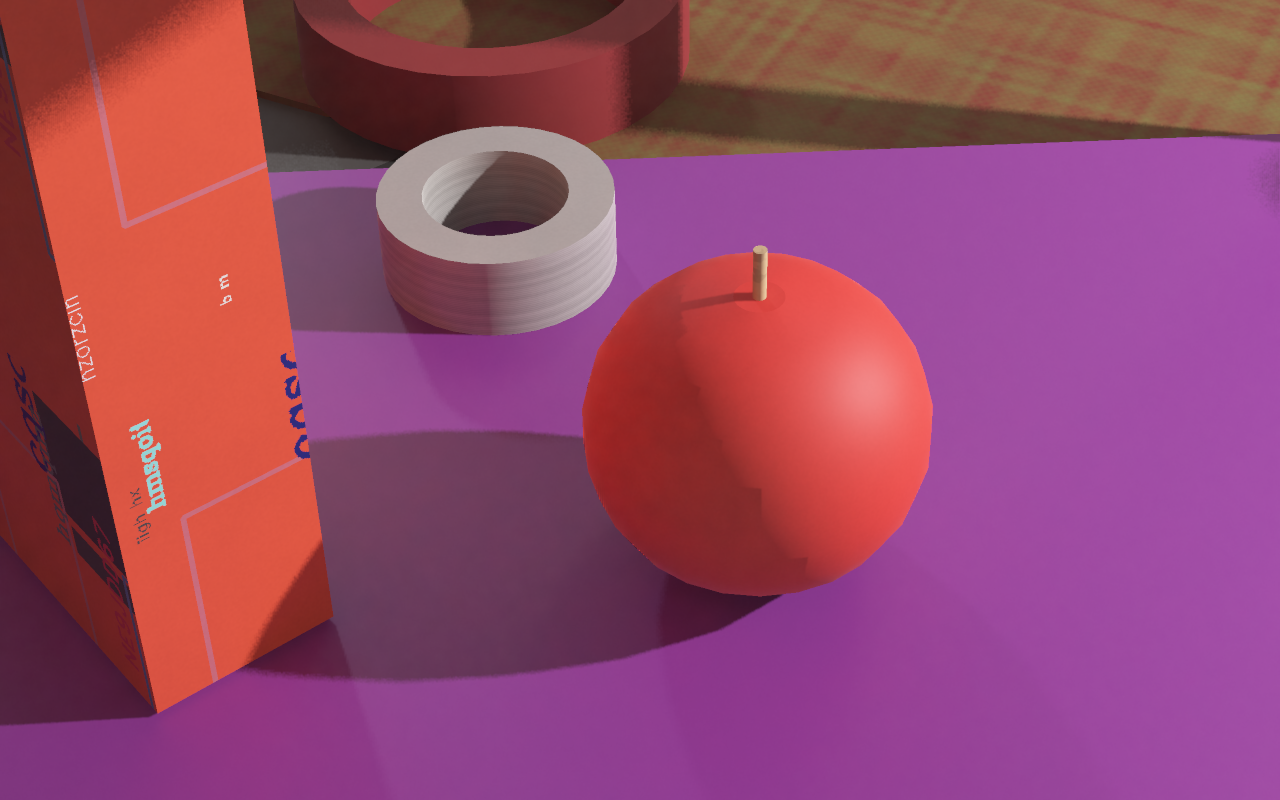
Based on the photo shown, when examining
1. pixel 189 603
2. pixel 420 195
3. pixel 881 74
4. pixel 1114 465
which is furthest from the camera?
pixel 881 74

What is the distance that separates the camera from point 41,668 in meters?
0.419

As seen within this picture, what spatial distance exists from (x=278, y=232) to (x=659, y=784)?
7.25 inches

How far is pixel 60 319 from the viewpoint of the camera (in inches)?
13.97

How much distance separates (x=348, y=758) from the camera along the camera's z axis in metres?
0.402

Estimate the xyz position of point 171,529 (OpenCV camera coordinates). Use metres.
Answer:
(-0.079, 0.022, 0.388)

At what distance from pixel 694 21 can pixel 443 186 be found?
129mm

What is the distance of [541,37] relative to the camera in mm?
607

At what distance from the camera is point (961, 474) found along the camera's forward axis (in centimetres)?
45.5

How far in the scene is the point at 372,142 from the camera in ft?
1.884

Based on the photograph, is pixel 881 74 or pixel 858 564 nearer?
pixel 858 564

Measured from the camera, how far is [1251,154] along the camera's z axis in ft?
1.767

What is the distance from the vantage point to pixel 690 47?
23.70 inches

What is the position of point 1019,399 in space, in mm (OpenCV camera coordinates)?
(78, 0, 472)

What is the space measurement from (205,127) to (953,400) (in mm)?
184

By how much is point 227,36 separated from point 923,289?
7.95 inches

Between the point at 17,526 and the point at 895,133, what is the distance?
0.800 ft

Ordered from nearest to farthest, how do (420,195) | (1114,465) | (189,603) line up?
(189,603) → (1114,465) → (420,195)

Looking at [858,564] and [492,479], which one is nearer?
[858,564]

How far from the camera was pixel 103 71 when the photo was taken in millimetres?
333

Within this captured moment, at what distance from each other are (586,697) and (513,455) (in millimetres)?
67

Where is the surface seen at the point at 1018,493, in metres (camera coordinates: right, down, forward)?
(0.074, 0.018, 0.451)

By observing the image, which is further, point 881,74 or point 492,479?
point 881,74
